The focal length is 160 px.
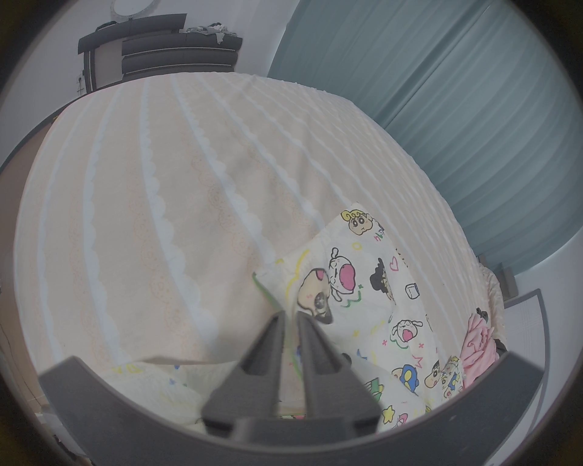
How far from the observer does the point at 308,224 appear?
7.07 inches

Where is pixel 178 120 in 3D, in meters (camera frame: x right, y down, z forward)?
(-0.178, -0.178, 0.181)

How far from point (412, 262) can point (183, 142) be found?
0.41 metres

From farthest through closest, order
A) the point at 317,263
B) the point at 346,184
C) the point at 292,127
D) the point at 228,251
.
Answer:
the point at 292,127 > the point at 346,184 > the point at 317,263 > the point at 228,251

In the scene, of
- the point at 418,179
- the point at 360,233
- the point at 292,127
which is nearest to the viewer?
the point at 360,233

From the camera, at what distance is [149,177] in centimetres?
12.8

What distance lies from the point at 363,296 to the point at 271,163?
0.20m

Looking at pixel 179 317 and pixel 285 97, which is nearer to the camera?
pixel 179 317

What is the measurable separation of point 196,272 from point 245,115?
28.6cm

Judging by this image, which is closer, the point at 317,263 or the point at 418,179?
the point at 317,263

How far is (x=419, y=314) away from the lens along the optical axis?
0.17 meters

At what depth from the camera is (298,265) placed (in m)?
0.14

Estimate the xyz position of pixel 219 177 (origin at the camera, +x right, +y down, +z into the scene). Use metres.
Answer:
(-0.081, -0.063, 0.163)

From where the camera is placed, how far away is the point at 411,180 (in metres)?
0.48

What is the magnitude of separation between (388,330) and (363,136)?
570 mm

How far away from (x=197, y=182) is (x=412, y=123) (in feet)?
4.71

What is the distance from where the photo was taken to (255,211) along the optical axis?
16.2cm

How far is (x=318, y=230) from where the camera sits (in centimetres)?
18.1

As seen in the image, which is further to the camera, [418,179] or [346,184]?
[418,179]

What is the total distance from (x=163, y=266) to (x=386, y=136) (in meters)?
1.02

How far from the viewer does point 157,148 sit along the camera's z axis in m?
0.15

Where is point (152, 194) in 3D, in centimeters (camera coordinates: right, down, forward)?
(-13.9, -3.9, 12.3)

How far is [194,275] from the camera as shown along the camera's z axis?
113mm
